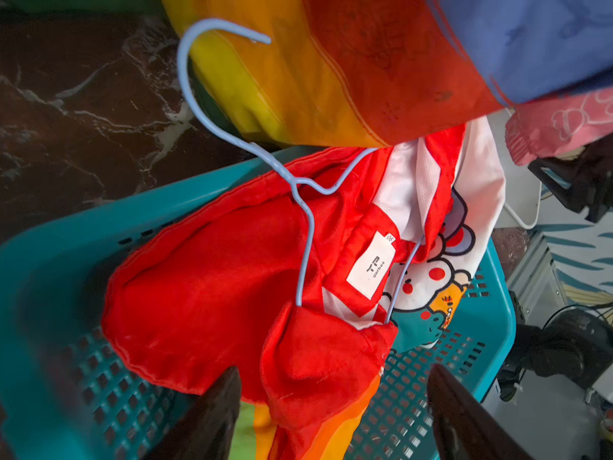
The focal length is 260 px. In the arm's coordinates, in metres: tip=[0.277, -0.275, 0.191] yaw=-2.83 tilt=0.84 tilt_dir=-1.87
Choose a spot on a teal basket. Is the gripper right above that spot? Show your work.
Teal basket: pixel (83, 409)
Spot straight below the gripper: (268, 338)
Error right in the image: about -0.083 m
Error up in the image: about -0.022 m
Image right, in the arm's axes = (cos(yaw), sin(yaw)) = (cos(-2.83), sin(-2.83)) = (-0.952, -0.307)
Image up, in the arm's axes = (-sin(yaw), cos(yaw)) = (0.307, -0.952)
Move = error right * image right + error up * image up = -0.083 * (-0.952, -0.307) + (-0.022) * (0.307, -0.952) = (0.072, 0.046) m
Target = tip + move = (0.277, -0.275) + (0.072, 0.046) = (0.349, -0.229) m
Distance to move = sqrt(0.072^2 + 0.046^2) = 0.085 m
Lined up (within 0.02 m)? 0.085 >= 0.02, so no
